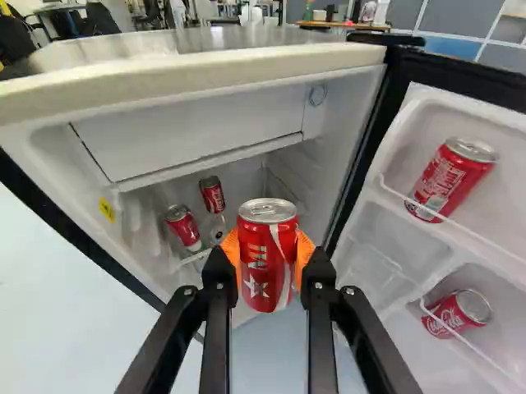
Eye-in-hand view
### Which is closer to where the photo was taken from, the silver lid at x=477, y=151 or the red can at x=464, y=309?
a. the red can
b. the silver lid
b. the silver lid

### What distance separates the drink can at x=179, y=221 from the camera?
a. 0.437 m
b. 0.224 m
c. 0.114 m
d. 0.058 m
a. 0.437 m

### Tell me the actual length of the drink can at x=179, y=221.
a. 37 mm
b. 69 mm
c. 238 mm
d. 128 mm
d. 128 mm

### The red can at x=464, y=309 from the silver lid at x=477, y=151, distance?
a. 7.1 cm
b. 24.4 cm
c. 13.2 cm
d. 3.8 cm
b. 24.4 cm

